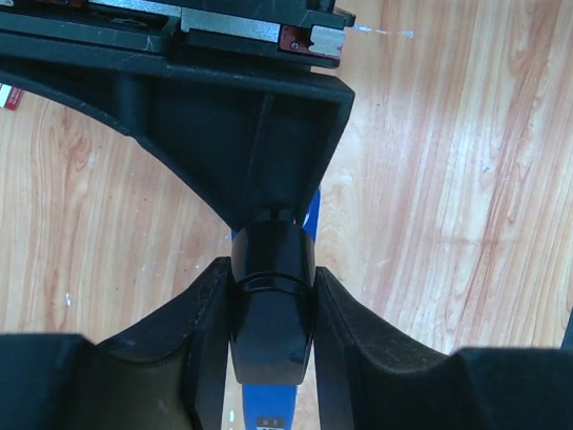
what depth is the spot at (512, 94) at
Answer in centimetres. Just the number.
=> 27.2
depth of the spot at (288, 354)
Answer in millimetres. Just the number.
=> 130
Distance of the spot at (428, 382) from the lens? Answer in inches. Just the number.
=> 1.7
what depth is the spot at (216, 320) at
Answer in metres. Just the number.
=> 0.102
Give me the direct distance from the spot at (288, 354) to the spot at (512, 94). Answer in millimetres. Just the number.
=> 239
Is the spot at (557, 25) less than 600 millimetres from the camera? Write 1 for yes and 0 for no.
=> 1
